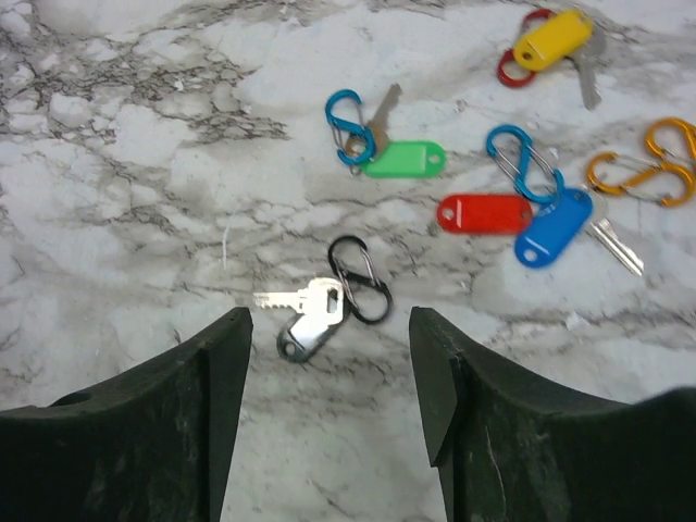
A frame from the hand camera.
Counting pixel columns from the left edge, does the silver metal key @ (600, 228) come after the middle column?
yes
If this photo were flipped top to bottom, would the silver metal key @ (600, 228) appear to the right or left of the blue clip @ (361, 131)?
right
With y pointing up, when moving the mouse from the blue clip to the silver metal key @ (600, 228), is the vertical offset negative or positive?
negative
